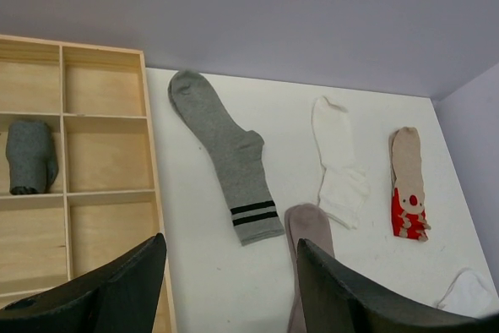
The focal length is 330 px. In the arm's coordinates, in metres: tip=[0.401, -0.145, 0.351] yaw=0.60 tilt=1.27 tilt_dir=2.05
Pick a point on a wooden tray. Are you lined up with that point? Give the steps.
Wooden tray: at (154, 212)
Where the gripper would land, going straight down: (145, 300)
Gap right in the picture ~ -0.004 m
Gap up in the picture ~ 0.117 m
Picture right, in the arm's axes = (cos(yaw), sin(yaw)) = (cos(0.60), sin(0.60)) = (0.825, 0.565)
Picture up, in the arm's axes = (-sin(yaw), cos(yaw)) = (-0.565, 0.825)
Move = gap right * picture right + gap up * picture up = -0.004 * (0.825, 0.565) + 0.117 * (-0.565, 0.825) = (-0.069, 0.094) m
Target = tip + move = (0.401, -0.145) + (-0.069, 0.094) = (0.332, -0.051) m
Length of the move = sqrt((-0.069)**2 + 0.094**2) = 0.117 m
Lined up (within 0.02 m)? 0.117 >= 0.02, so no
